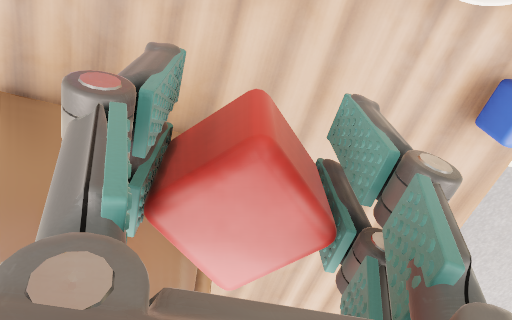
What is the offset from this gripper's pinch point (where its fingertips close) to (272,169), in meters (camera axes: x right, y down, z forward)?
(0.006, 0.007, -0.033)

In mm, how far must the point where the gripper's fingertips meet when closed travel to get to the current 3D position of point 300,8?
190

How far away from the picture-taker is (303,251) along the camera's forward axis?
112 mm

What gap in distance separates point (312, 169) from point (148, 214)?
0.060 metres

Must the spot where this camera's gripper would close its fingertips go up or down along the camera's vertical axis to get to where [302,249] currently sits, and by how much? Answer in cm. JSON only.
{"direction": "down", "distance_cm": 3.3}

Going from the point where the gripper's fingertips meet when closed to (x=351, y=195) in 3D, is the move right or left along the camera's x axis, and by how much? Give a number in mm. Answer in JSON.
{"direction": "right", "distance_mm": 37}

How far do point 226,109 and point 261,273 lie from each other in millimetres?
59

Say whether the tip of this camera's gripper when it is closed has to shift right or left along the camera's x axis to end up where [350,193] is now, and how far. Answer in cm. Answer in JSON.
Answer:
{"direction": "right", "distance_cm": 3.7}

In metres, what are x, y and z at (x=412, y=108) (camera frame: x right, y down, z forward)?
(0.144, -0.047, 0.322)

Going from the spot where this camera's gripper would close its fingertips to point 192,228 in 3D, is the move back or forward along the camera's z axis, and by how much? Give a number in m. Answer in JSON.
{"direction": "back", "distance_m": 0.023}

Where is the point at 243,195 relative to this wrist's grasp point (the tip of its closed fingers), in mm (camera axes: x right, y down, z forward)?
(-2, 14, -29)

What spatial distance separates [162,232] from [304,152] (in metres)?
0.060

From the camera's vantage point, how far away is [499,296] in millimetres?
1628

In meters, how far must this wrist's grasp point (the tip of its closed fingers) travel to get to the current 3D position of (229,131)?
0.022

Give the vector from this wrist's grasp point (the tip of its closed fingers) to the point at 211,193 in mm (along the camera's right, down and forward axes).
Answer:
(-11, 14, -29)

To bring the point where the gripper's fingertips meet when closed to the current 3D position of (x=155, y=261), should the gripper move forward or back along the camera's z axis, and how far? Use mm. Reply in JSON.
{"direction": "forward", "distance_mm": 63}

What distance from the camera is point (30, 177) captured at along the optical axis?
0.720 ft

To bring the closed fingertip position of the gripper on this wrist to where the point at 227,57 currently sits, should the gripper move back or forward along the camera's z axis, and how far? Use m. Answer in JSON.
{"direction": "forward", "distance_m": 0.165}

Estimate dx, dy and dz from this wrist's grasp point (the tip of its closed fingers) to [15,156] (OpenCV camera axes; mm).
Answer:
(-158, 2, 103)

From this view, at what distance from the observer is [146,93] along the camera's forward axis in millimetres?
86
